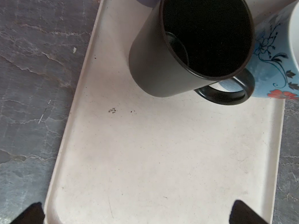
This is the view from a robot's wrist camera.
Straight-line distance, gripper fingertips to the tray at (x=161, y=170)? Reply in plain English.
134 mm away.
